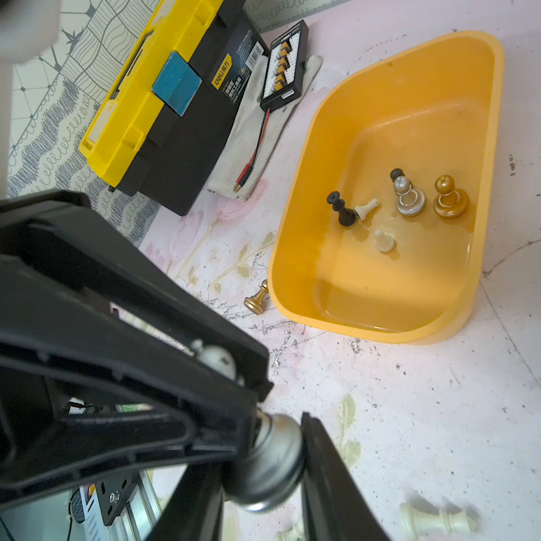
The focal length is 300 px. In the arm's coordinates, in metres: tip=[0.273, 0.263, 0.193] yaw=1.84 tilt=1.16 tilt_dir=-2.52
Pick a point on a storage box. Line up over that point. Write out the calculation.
Storage box: at (392, 290)
Going straight down, the gripper lands at: (260, 436)
Offset right in the image ≈ 0.013 m
Offset up in the image ≈ 0.119 m
Image right, in the arm's axes = (cos(yaw), sin(yaw)) = (cos(1.84), sin(1.84)) = (-0.266, 0.964)
Image up, in the arm's axes = (-sin(yaw), cos(yaw)) = (-0.964, -0.266)
Move = offset right * image right + offset up * image up = 0.013 * (-0.266, 0.964) + 0.119 * (-0.964, -0.266) = (-0.118, -0.019) m
Target = tip + move = (0.273, 0.263) + (-0.118, -0.019) = (0.155, 0.244) m
Length of the move = sqrt((-0.118)^2 + (-0.019)^2) = 0.120 m
Lined up to begin with (within 0.02 m)? 0.120 >= 0.02, so no
